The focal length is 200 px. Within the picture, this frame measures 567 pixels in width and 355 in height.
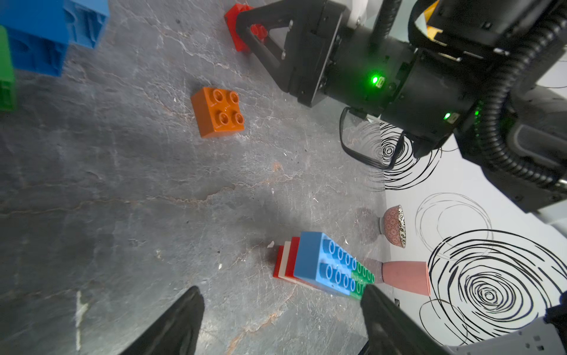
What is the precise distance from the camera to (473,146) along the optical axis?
0.144 meters

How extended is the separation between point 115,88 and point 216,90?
0.061m

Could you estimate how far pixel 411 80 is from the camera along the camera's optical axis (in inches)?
5.74

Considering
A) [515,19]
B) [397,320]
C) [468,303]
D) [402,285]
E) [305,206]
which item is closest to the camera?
[397,320]

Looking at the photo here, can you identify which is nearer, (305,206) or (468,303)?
(305,206)

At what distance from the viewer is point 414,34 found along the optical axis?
151 mm

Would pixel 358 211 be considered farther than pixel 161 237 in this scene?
Yes

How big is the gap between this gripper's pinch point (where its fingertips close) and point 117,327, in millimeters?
93

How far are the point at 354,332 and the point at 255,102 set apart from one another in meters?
0.403

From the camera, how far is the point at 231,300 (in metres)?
0.165

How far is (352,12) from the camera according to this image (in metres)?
0.152

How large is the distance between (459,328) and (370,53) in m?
0.808

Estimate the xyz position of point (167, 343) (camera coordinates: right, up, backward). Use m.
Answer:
(-0.038, -0.051, -0.065)

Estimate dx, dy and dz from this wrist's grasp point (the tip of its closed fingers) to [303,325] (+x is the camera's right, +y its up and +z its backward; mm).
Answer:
(27, -115, -145)

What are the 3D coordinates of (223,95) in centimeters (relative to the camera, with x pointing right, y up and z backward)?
(-4.6, 6.2, -15.8)

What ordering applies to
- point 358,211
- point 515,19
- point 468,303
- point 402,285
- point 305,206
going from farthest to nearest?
point 468,303 > point 402,285 > point 358,211 > point 305,206 > point 515,19

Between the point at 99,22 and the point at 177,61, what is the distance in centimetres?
5.8

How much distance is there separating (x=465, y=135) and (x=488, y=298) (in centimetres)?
70.1

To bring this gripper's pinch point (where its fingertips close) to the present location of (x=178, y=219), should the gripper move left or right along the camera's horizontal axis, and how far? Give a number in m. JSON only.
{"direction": "left", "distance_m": 0.072}

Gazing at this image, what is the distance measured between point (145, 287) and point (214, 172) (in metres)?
0.085

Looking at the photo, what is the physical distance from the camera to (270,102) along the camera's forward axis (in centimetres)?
24.0

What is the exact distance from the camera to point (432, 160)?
0.710 metres

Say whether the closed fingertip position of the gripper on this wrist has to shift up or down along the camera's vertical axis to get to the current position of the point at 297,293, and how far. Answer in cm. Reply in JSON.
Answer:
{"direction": "down", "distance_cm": 7.8}

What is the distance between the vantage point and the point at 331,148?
376 millimetres

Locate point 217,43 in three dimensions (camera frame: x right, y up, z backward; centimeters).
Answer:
(-6.0, 12.0, -18.6)

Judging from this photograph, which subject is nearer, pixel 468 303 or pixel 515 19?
pixel 515 19

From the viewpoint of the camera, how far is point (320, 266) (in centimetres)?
14.0
